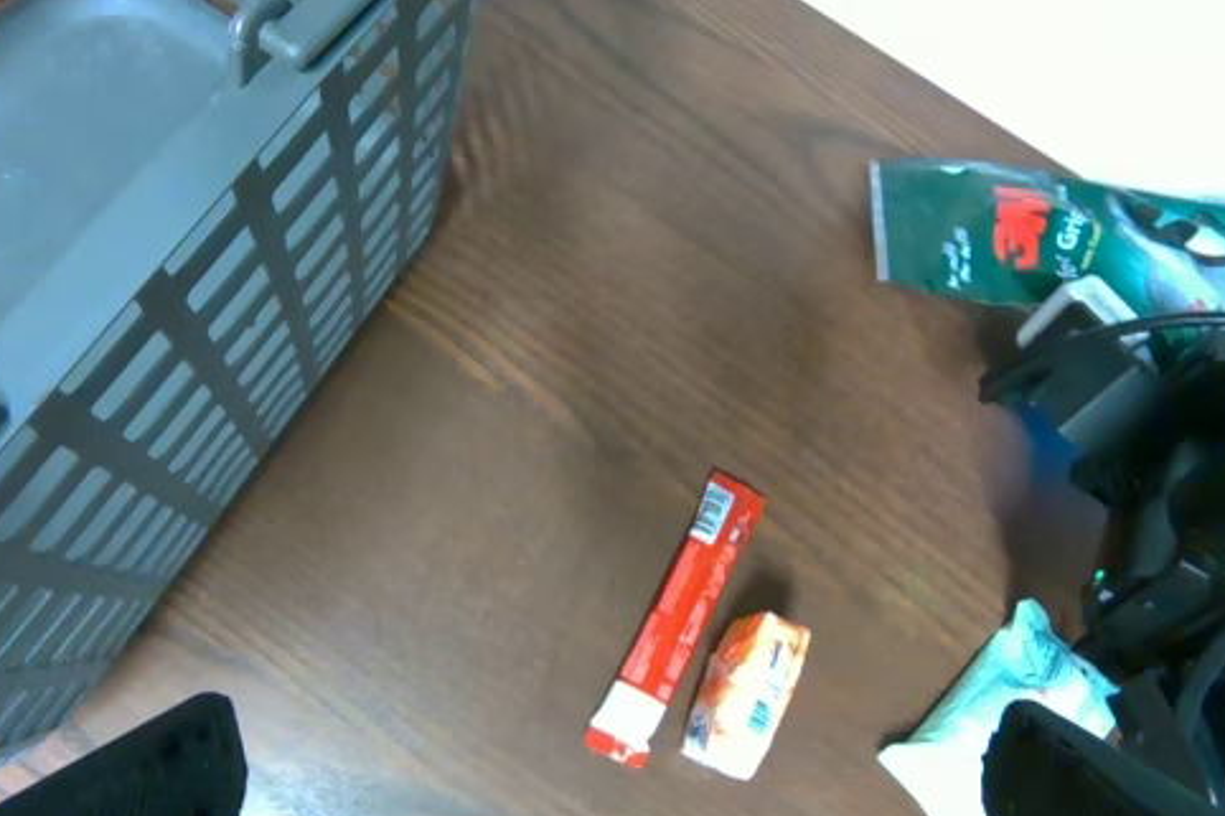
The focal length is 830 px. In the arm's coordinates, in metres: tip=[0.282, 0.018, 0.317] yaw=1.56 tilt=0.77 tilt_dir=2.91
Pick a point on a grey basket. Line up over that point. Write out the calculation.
Grey basket: pixel (59, 387)
Spot straight below the gripper: (474, 705)
Gap right in the image ≈ -0.110 m
Gap up in the image ≈ 0.071 m
Image right, in the arm's axes = (cos(yaw), sin(yaw)) = (cos(1.56), sin(1.56)) = (0.011, 1.000)
Image up, in the arm's axes = (-sin(yaw), cos(yaw)) = (-1.000, 0.011)
Move = gap right · image right + gap up · image up = -0.110 · (0.011, 1.000) + 0.071 · (-1.000, 0.011) = (-0.072, -0.109) m
New position = tip + move = (0.282, 0.018) + (-0.072, -0.109) = (0.210, -0.091) m
Length of the move = √((-0.072)² + (-0.109)²) = 0.131 m
Lined up before the move (within 0.02 m)? 0.131 ≥ 0.02, so no
